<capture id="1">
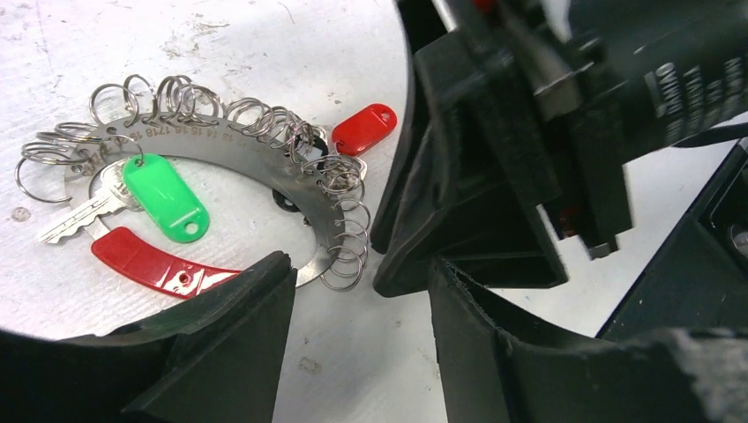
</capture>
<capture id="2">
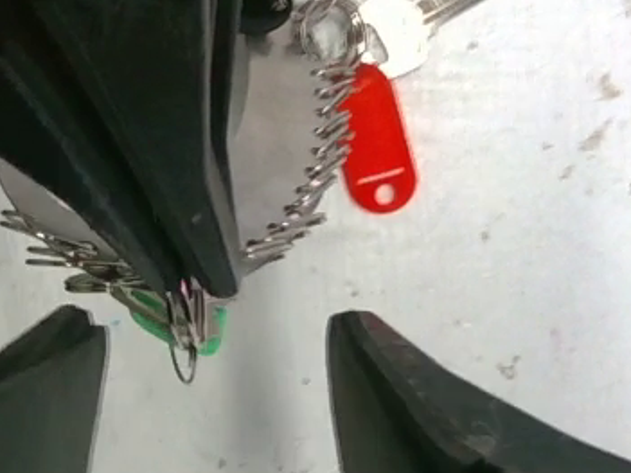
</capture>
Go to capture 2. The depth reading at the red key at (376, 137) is 25 cm.
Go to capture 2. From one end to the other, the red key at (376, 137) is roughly 5 cm.
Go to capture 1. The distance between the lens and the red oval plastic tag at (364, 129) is 24 cm.
